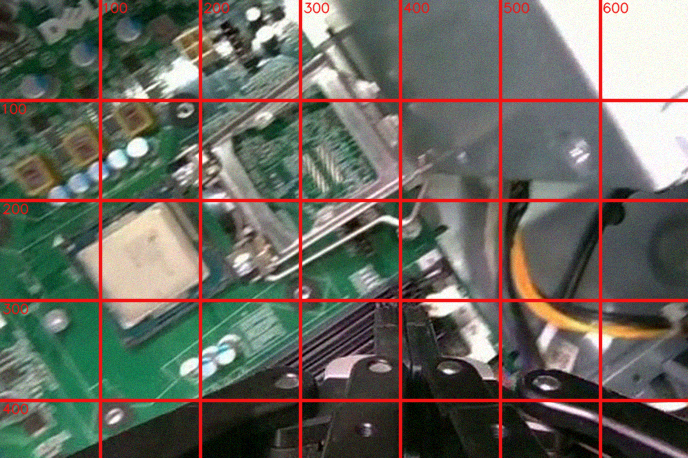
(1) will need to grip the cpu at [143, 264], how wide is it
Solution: I'd say 3.4 cm.
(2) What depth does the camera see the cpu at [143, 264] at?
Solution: The depth is 18.5 cm.
